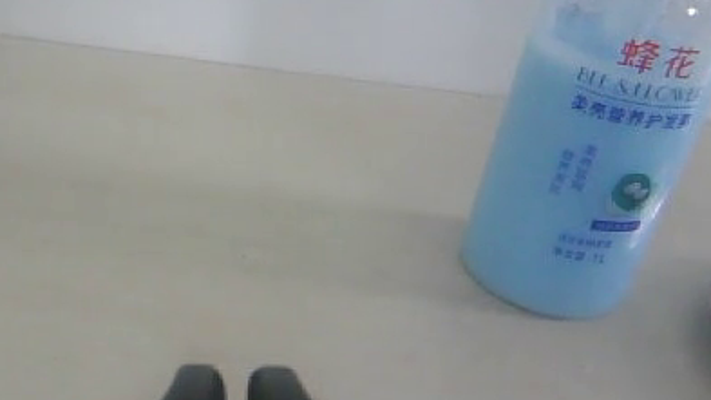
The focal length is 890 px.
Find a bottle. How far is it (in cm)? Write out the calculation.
Location: (597, 138)
Opposite edges: (530, 36), (708, 103)
Apparent span = sqrt((708 - 530)^2 + (103 - 36)^2) = 190 px
Actual span ≈ 8.2 cm
Distance = focal length * actual span / apparent span = 890 * 8.2 / 190 = 38.4 cm
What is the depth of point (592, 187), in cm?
41.5
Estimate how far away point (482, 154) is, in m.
0.607
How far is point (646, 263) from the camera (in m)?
0.516
